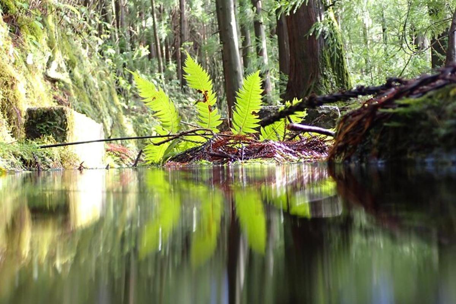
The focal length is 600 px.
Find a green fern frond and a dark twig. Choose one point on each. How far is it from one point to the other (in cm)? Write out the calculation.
Green fern frond: at (206, 92), depth: about 232.4 cm
Dark twig: at (130, 138), depth: about 194.8 cm
Offset in the image plane: about 30.0 cm
Depth offset = 232.4 - 194.8 = 37.6 cm
Distance = sqrt(offset in the image plane^2 + depth offset^2) = sqrt(30.0^2 + 37.6^2) = 48.1 cm
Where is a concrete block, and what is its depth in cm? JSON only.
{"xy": [68, 131], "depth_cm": 292.7}
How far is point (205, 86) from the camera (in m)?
2.324
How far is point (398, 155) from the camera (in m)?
1.162
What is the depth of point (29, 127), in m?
2.947
